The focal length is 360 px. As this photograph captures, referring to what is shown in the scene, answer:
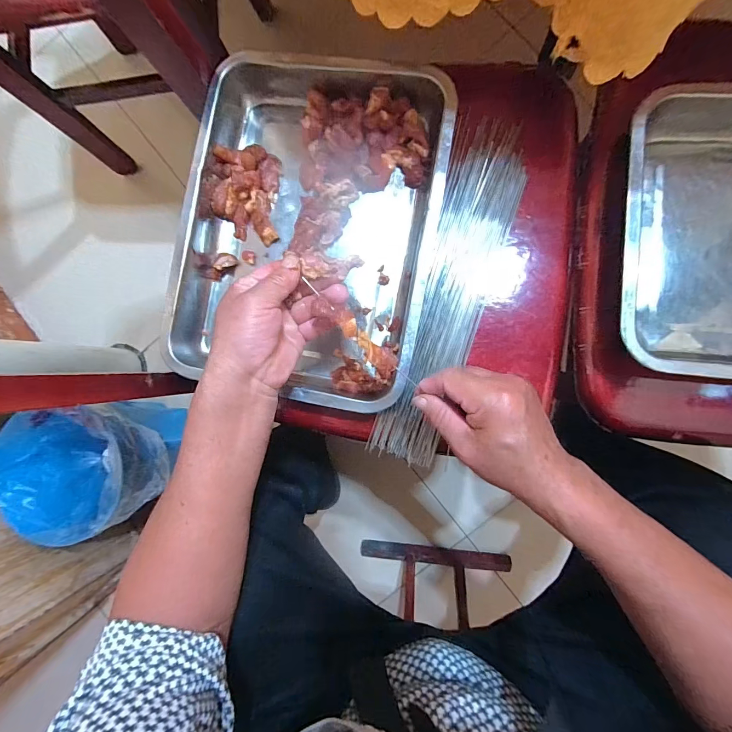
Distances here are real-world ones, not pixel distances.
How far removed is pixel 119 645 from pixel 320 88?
0.532 m

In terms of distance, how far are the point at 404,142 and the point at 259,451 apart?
352 millimetres

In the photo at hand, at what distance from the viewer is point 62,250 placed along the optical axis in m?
0.952

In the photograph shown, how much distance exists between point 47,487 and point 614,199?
3.138 feet

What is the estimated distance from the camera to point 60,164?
3.116 ft

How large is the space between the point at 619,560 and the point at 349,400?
243mm

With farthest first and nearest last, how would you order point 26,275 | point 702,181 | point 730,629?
point 26,275
point 702,181
point 730,629

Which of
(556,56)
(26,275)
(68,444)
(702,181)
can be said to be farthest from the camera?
(26,275)

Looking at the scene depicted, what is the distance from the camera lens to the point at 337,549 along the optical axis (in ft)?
2.647

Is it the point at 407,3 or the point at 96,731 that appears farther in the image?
the point at 407,3

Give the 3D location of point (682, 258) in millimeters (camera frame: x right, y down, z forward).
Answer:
(312, -105, 357)

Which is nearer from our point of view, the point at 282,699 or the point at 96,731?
the point at 96,731

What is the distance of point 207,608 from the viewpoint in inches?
11.08

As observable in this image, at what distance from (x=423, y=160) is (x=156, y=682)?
0.492 meters

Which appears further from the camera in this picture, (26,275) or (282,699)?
(26,275)

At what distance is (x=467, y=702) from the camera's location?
286mm

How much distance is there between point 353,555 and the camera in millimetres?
801

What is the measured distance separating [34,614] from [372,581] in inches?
22.76

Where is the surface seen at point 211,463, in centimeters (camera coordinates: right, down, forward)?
(-11.7, 7.4, 27.5)

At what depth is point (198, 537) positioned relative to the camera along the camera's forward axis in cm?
27.6

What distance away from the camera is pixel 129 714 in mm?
211

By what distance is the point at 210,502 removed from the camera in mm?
278

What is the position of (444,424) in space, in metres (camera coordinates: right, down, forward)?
(0.062, 0.047, 0.287)
